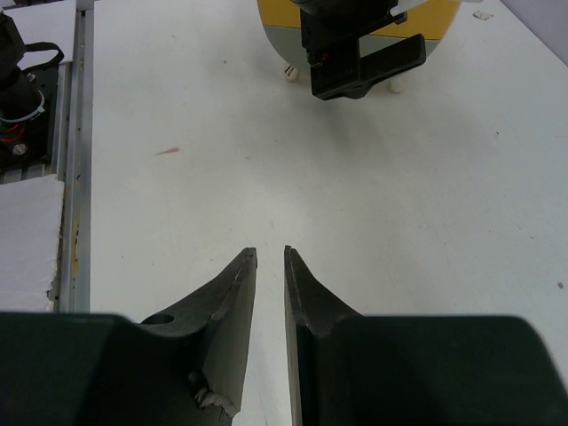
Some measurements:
Report the depth value at point [189, 98].
20.1 inches
Which is closer: point [391, 359], point [27, 129]?
point [391, 359]
What's the camera's distance to point [200, 200]?
16.6 inches
In this image, is point [383, 38] over 30 inches away from the camera?
no
Point [307, 101] or point [241, 15], farther from camera?
point [241, 15]
